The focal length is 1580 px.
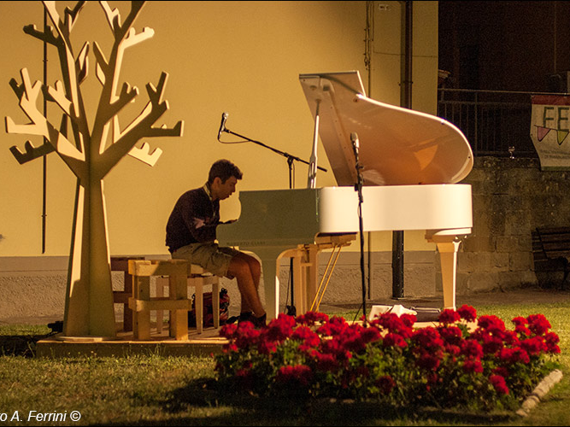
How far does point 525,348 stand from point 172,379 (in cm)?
194

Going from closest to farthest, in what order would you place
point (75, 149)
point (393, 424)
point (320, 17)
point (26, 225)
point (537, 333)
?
point (393, 424), point (537, 333), point (75, 149), point (26, 225), point (320, 17)

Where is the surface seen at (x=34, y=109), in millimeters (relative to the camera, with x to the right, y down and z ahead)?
(-1511, -627, 9565)

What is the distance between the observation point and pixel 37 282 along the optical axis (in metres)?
14.5

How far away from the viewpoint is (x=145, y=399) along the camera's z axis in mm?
7794

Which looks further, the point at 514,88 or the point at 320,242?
the point at 514,88

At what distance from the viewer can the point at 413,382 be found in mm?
7499

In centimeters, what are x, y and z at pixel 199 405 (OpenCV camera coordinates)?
(-41, 92, 756)

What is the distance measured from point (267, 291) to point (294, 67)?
7.45 metres

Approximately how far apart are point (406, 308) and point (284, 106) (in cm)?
558

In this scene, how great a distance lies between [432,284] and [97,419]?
36.6 ft

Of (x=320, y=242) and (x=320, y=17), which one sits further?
(x=320, y=17)

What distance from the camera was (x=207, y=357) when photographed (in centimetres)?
965

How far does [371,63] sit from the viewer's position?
17.4 meters

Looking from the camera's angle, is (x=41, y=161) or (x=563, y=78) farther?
(x=563, y=78)

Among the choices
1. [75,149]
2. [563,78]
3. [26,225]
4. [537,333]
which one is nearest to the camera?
[537,333]

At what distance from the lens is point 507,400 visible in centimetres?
731

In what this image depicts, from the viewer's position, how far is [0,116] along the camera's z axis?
35.4 feet

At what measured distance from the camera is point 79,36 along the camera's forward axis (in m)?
14.8

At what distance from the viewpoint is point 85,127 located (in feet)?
33.1

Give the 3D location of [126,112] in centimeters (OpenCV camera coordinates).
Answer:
(-154, -99, 1546)

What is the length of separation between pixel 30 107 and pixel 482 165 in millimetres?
10335

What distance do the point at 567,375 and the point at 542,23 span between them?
15.6 m
